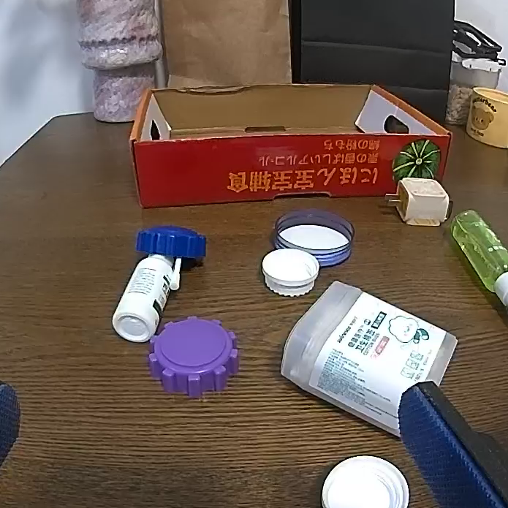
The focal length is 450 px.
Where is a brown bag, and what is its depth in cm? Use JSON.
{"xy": [224, 7], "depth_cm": 63.4}
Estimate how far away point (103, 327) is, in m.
0.298
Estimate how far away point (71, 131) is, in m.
0.682
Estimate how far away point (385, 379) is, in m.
0.201
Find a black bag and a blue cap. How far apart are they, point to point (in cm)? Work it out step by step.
Black bag: at (370, 10), depth: about 57.7 cm
Blue cap: at (172, 241), depth: about 32.2 cm
Gap across the image: about 44.7 cm
Depth gap = 57.7 - 32.2 = 25.5 cm
Total distance = sqrt(gap across the image^2 + depth gap^2) = sqrt(44.7^2 + 25.5^2) = 51.5 cm
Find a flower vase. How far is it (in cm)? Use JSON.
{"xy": [115, 7], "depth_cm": 58.1}
